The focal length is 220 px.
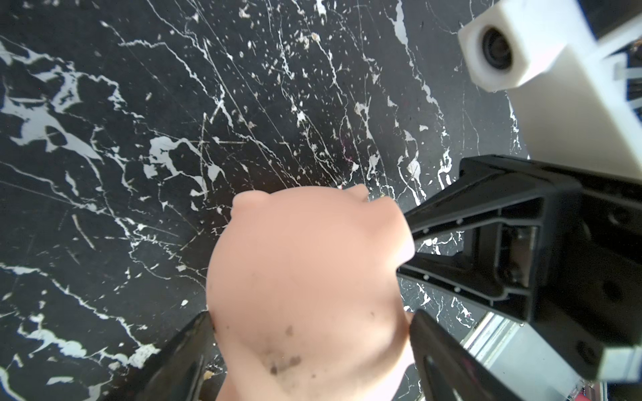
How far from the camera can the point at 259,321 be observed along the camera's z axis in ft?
0.273

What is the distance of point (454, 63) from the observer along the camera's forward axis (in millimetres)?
200

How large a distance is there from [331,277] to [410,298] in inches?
8.04

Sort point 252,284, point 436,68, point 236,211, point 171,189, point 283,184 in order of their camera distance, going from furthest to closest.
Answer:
1. point 436,68
2. point 283,184
3. point 171,189
4. point 236,211
5. point 252,284

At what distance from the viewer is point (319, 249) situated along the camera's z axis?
0.283 ft

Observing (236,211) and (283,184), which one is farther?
(283,184)

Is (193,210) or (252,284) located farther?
(193,210)

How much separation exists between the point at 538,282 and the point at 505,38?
101 mm

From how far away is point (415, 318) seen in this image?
0.094 m

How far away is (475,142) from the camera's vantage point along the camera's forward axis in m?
0.234

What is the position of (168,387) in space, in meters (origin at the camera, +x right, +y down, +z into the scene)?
(-0.042, 0.052, 0.065)

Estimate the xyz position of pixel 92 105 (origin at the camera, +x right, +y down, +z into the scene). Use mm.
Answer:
(-111, -43, 112)

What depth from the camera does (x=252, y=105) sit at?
0.141 m

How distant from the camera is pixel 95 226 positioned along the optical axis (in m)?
0.123

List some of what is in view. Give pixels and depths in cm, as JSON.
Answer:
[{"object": "pale pink piggy bank", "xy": [306, 271], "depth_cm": 8.4}]

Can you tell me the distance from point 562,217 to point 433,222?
5.0 centimetres

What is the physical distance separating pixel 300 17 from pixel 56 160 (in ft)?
0.500

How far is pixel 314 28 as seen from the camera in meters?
0.147
